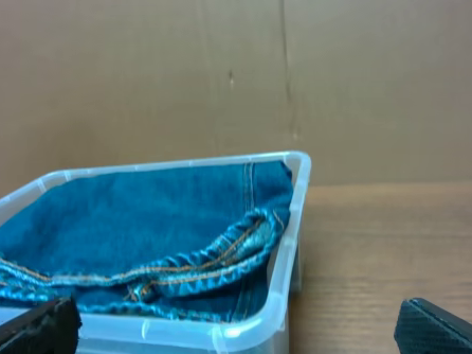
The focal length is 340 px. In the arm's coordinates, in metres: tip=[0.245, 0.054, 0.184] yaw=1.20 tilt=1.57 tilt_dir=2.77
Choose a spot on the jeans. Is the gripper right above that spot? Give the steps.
Jeans: at (135, 239)
Going straight down, the gripper lands: below the image
Gap right in the image ≈ -0.114 m
Gap up in the image ≈ 0.205 m
Image right, in the arm's axes = (cos(yaw), sin(yaw)) = (cos(1.20), sin(1.20)) = (0.362, 0.932)
Image up, in the arm's axes = (-sin(yaw), cos(yaw)) = (-0.932, 0.362)
Move = gap right × image right + gap up × image up = -0.114 × (0.362, 0.932) + 0.205 × (-0.932, 0.362) = (-0.232, -0.032) m
New position = tip + move = (0.245, 0.054) + (-0.232, -0.032) = (0.013, 0.022) m
Length of the move = √((-0.232)² + (-0.032)²) = 0.234 m
Lined up (within 0.02 m)? 0.234 ≥ 0.02, so no
